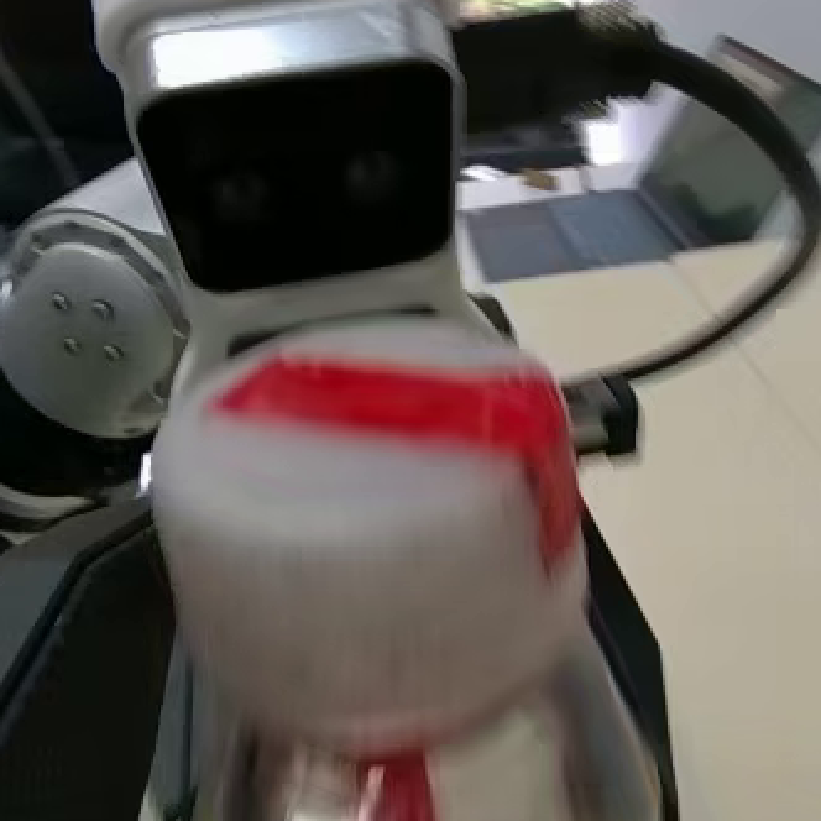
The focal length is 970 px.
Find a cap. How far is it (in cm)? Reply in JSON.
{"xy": [374, 466], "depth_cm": 8.3}
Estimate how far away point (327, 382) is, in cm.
9.0
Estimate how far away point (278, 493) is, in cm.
8.2
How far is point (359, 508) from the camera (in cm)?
8.0
